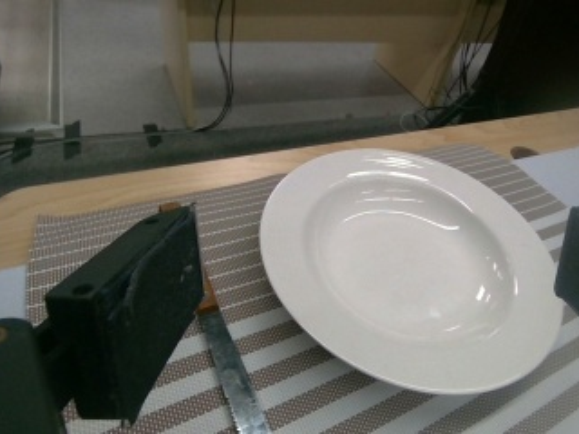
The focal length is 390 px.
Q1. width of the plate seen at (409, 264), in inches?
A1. 8.0 inches

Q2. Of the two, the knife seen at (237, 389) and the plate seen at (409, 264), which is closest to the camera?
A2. the knife

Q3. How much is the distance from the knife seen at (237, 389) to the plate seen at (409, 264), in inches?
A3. 5.8 inches

